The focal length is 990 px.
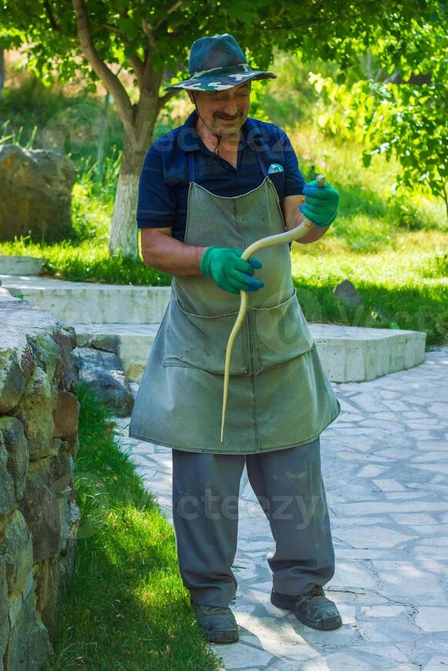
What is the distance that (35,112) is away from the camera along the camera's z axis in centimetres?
1845

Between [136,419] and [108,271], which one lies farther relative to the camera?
[108,271]

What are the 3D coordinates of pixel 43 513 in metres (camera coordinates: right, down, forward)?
(-0.56, 0.55, 3.07)

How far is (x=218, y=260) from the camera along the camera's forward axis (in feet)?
10.0

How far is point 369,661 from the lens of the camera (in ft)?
10.5

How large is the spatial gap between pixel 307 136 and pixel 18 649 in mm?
17102

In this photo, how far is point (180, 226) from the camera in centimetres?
333

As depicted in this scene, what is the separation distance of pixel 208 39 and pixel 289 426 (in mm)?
1329

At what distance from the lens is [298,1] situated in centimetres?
932

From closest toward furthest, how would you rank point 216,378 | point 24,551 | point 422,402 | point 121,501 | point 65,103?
point 24,551, point 216,378, point 121,501, point 422,402, point 65,103

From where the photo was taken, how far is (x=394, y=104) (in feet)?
39.9

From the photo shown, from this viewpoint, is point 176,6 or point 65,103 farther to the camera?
point 65,103

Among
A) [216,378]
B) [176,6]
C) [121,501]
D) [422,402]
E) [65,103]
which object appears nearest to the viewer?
[216,378]

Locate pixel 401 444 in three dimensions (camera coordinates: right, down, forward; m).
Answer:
(1.08, 0.66, 6.05)

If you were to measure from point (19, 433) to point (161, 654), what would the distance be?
856 mm

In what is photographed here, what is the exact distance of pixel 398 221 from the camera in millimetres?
15809

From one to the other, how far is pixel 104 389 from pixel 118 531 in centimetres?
252

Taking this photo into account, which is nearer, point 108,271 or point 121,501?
point 121,501

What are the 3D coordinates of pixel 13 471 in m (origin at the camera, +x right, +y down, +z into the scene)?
(-0.59, 0.38, 2.77)

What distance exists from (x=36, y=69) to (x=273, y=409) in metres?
9.33

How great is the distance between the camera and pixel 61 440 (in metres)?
3.44

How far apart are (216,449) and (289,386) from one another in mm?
336

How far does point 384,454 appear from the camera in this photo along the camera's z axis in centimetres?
586
